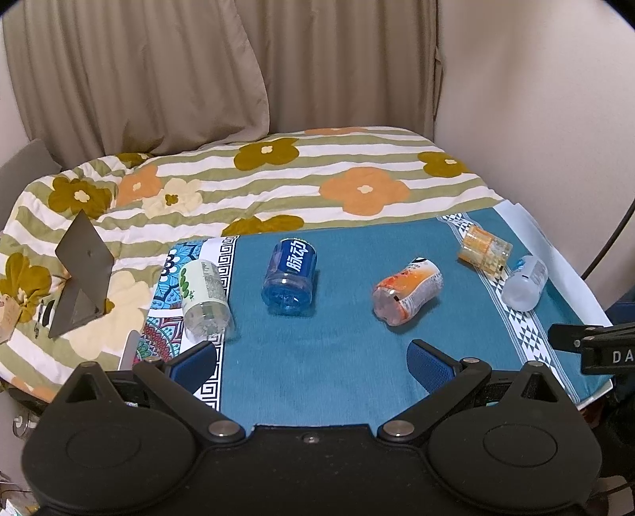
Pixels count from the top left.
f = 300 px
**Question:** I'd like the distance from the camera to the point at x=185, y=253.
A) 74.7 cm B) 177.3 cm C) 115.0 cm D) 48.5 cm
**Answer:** D

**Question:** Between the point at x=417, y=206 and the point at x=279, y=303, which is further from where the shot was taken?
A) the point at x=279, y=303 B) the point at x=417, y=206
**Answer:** B

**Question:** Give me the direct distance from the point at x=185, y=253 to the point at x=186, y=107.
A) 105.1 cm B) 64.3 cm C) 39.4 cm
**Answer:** A

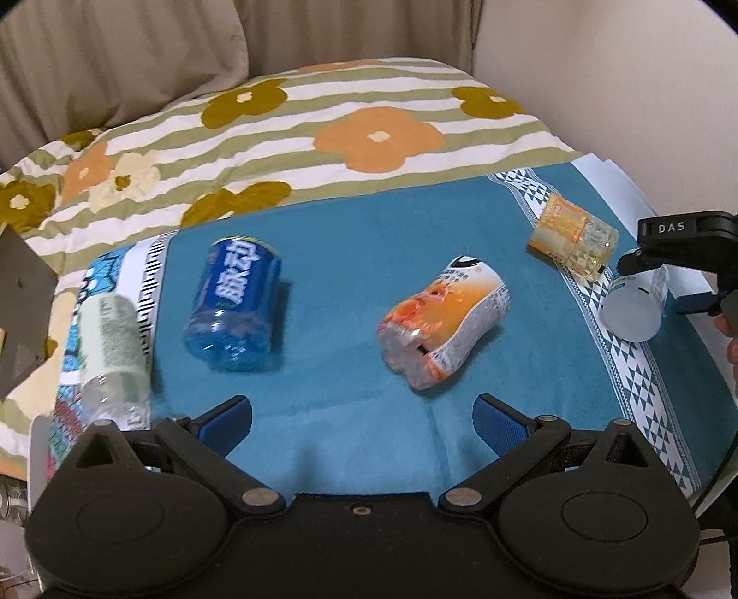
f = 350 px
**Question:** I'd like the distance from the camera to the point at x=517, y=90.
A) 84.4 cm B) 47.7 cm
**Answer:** A

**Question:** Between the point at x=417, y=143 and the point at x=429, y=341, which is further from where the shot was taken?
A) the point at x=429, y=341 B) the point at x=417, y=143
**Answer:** B

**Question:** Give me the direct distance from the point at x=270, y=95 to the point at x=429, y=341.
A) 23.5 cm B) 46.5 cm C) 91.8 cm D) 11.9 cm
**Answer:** C

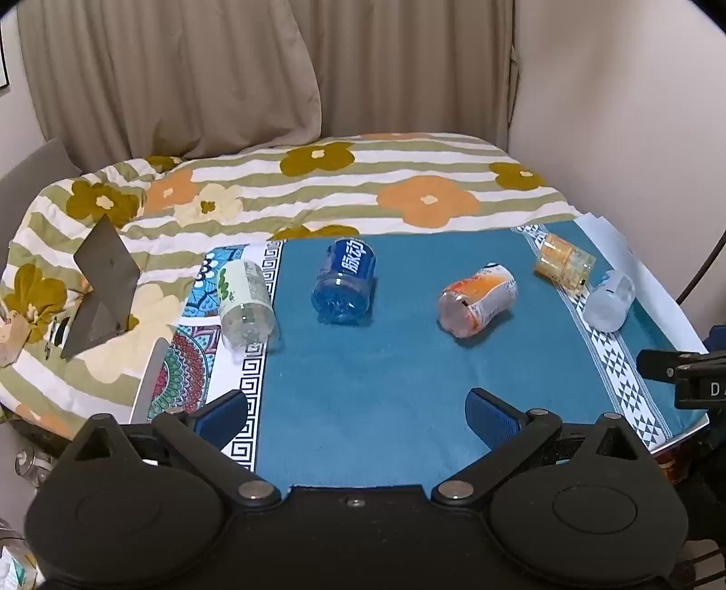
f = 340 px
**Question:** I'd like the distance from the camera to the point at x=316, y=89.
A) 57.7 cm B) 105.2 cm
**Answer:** B

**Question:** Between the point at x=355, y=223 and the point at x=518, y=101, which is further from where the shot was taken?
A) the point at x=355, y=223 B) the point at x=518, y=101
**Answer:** B

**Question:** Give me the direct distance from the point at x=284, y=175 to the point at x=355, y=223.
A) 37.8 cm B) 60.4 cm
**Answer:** A

